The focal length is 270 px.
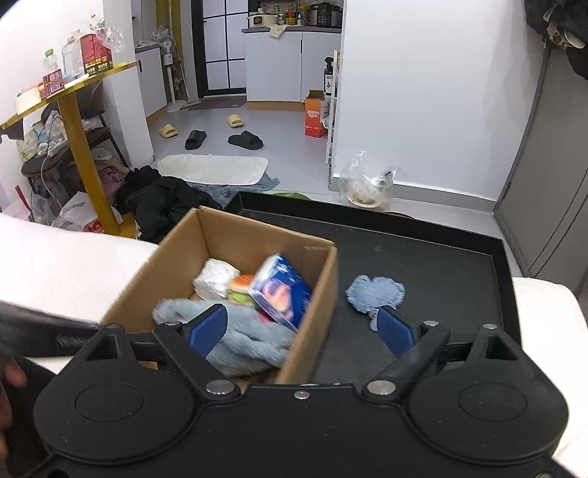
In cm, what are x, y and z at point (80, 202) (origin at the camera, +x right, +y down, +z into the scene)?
(-86.9, -15.8, 80.2)

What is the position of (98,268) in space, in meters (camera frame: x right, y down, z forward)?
(-0.292, 0.037, 0.312)

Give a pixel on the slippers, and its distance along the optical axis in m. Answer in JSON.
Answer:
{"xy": [246, 342], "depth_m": 0.181}

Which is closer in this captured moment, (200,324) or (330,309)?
(200,324)

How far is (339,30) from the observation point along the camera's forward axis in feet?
5.121

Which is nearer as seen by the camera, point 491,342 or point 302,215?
point 491,342

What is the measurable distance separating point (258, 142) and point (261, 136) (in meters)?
0.174

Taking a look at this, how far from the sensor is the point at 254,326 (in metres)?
0.194

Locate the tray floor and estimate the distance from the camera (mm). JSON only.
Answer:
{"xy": [441, 265], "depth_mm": 320}

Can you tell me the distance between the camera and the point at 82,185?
0.917 m

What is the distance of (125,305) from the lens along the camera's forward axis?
0.183 m

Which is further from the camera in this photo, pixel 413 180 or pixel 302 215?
pixel 413 180

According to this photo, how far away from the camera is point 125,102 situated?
104.3cm

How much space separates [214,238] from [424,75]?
0.993m

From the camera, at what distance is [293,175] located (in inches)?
51.27

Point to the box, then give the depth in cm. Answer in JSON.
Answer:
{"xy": [176, 250], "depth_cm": 23.8}

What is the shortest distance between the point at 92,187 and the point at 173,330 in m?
1.008

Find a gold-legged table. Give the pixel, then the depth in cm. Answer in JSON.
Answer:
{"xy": [81, 136], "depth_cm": 63.4}

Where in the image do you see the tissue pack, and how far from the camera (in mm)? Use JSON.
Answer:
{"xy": [283, 291], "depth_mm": 234}

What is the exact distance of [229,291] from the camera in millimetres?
251

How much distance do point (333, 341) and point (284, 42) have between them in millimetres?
2129

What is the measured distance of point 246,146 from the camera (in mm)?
1498

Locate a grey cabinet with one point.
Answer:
[544,166]
